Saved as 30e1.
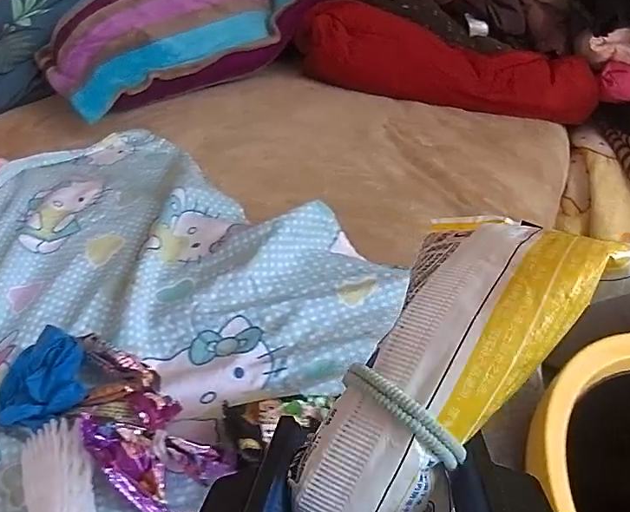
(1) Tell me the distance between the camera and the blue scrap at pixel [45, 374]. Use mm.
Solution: 266mm
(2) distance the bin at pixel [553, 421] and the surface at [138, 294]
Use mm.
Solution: 275mm
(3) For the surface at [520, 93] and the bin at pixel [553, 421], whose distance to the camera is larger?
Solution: the surface at [520, 93]
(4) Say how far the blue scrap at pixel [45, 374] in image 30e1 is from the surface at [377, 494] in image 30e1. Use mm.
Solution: 242mm
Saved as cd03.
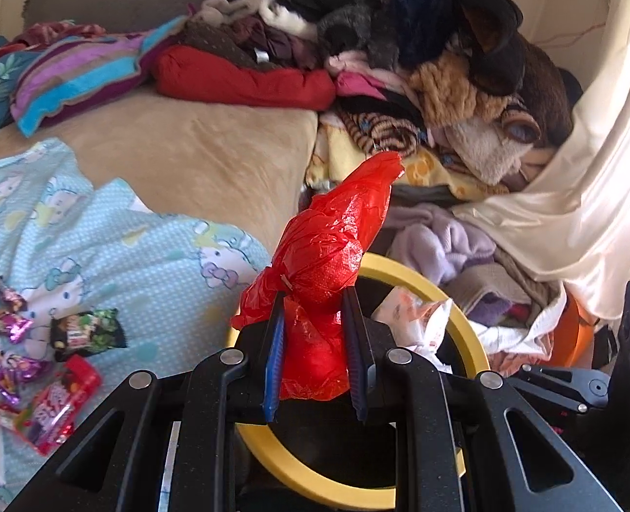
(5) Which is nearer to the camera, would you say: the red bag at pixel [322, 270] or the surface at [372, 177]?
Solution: the red bag at pixel [322, 270]
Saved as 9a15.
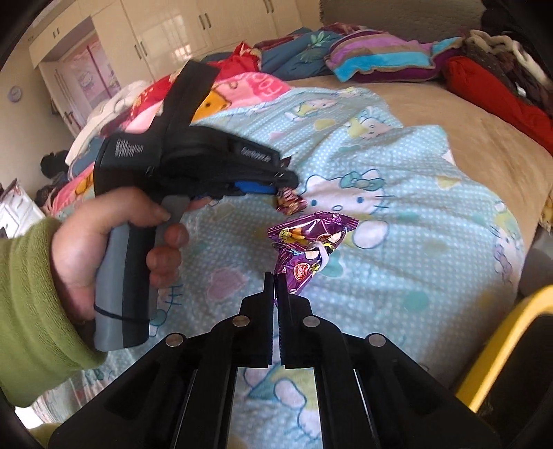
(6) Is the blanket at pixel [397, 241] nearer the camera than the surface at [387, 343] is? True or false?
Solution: false
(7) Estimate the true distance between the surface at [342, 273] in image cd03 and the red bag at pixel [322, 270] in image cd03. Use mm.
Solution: 8mm
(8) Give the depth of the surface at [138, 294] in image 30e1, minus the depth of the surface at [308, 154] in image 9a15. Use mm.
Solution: 104mm
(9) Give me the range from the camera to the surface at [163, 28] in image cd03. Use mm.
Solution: 602mm
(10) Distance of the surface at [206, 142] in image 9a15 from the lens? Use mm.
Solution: 104mm
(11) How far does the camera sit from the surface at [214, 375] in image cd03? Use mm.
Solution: 68mm
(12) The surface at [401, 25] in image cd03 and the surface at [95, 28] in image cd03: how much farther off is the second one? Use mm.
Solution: 117mm
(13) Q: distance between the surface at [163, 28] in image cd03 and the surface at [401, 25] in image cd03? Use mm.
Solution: 684mm
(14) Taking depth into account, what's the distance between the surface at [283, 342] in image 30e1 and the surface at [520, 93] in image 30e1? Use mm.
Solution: 645mm
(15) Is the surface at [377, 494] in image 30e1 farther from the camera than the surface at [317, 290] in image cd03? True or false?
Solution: false
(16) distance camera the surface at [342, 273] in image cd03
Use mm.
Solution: 115mm
